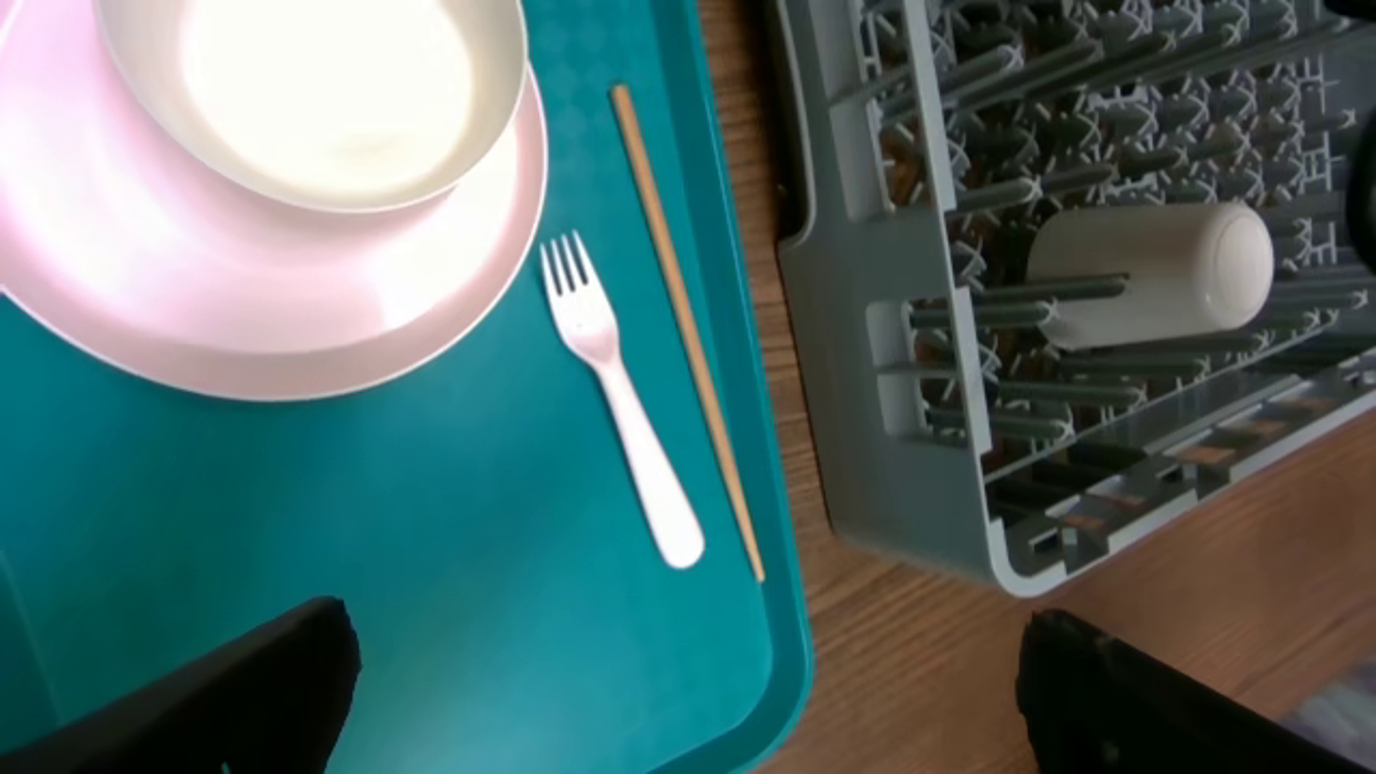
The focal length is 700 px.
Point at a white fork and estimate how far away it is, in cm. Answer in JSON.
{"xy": [585, 319], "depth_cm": 29.8}
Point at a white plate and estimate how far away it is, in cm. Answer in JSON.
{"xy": [254, 299], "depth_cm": 25.0}
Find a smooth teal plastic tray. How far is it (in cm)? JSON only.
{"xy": [422, 497], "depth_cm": 28.1}
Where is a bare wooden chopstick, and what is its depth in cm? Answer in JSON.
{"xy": [628, 119], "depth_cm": 30.2}
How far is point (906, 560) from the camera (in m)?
0.332
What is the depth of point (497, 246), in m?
0.275
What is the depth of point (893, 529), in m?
0.329
